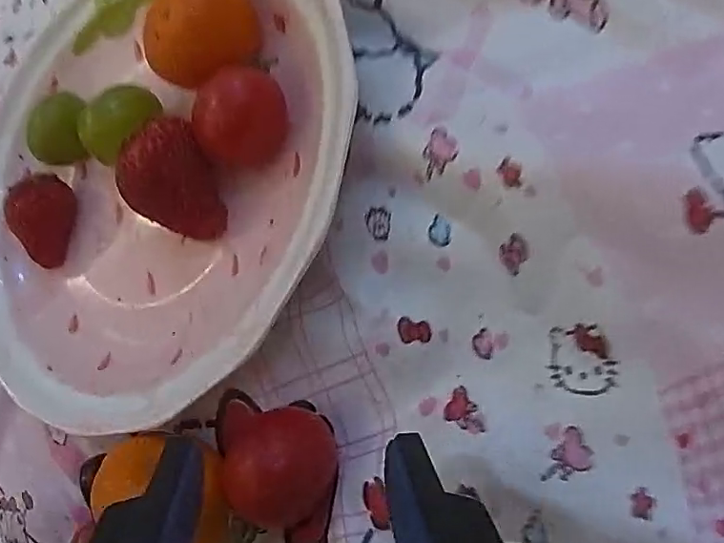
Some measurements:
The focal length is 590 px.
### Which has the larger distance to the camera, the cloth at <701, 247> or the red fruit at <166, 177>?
The red fruit, I'd say.

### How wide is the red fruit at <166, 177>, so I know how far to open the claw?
0.030m wide.

